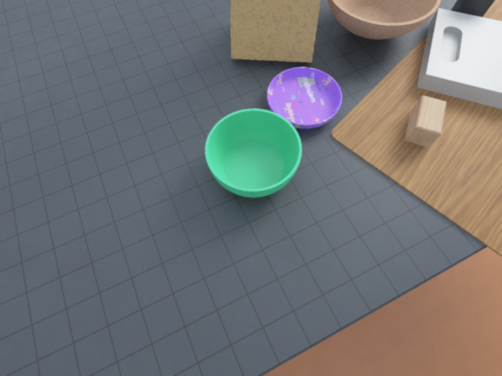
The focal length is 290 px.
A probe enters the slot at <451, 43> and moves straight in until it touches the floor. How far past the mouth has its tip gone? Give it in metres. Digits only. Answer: 0.008
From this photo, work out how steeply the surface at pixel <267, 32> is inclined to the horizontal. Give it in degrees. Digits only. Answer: 61
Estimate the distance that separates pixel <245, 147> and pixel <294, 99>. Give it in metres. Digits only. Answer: 0.087
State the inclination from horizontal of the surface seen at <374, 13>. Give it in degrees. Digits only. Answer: 0
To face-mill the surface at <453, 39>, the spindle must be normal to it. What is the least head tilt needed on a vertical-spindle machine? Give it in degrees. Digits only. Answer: 1
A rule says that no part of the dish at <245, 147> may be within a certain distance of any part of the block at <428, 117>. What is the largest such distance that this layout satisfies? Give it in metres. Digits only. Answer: 0.120
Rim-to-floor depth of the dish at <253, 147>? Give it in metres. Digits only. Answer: 0.034
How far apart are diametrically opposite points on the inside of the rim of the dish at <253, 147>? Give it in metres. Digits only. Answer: 0.086
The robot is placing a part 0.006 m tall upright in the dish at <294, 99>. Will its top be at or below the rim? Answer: Yes
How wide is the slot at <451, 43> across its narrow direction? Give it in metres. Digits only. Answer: 0.022
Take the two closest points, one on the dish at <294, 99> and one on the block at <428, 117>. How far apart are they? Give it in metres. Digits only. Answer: 0.077
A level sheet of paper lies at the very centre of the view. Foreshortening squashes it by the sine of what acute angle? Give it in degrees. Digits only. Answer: 66
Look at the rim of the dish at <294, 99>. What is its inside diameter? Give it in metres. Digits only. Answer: 0.081
